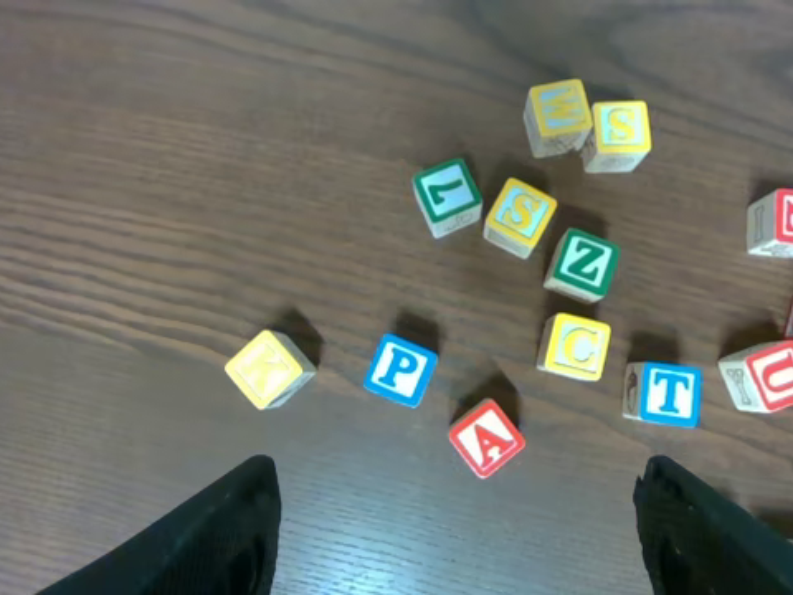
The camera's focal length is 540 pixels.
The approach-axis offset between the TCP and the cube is 0.14m.
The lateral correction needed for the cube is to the right.
